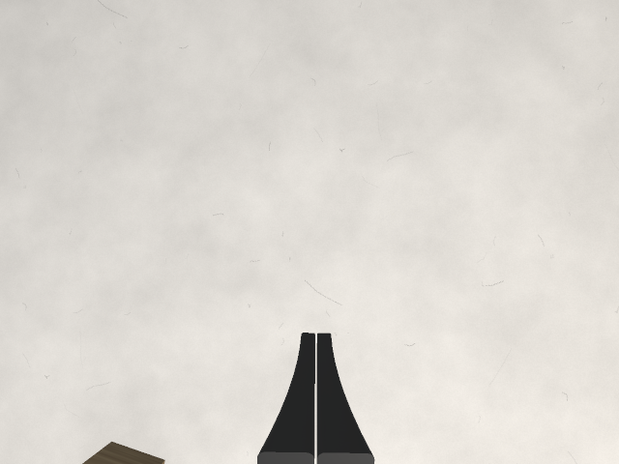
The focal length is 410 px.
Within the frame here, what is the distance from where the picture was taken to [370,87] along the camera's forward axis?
273 mm

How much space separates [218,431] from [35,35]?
31.0 cm

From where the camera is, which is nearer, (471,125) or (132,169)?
(471,125)

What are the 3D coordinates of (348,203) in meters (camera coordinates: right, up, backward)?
(0.026, 0.019, -0.269)

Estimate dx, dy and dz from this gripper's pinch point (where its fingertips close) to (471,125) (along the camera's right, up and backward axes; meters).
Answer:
(0.102, 0.114, -0.103)

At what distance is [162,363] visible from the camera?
0.274m

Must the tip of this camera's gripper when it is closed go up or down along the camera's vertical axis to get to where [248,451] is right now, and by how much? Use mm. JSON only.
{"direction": "down", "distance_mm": 97}

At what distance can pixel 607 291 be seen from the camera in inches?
9.84

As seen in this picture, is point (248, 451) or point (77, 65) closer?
point (248, 451)

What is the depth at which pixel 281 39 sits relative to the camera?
282 millimetres

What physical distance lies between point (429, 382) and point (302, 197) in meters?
0.142

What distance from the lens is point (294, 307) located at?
0.268 meters

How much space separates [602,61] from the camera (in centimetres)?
26.0

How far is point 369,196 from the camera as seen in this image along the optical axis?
0.881 feet

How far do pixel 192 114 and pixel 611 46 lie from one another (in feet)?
0.903

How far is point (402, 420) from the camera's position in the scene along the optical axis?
0.842 feet

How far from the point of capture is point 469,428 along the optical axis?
0.828ft

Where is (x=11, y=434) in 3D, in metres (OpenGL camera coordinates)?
(-0.204, -0.139, -0.281)

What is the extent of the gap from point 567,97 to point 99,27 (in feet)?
1.060

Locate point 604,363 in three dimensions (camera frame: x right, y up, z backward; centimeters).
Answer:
(17.7, -7.9, -24.7)

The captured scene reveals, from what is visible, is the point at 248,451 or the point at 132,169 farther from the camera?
the point at 132,169

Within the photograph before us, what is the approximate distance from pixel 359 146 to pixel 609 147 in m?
0.155

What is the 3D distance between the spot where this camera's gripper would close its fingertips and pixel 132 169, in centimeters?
19.8

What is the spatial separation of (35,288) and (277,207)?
0.589ft

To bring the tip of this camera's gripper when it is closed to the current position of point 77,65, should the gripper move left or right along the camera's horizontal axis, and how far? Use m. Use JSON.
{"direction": "left", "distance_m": 0.169}
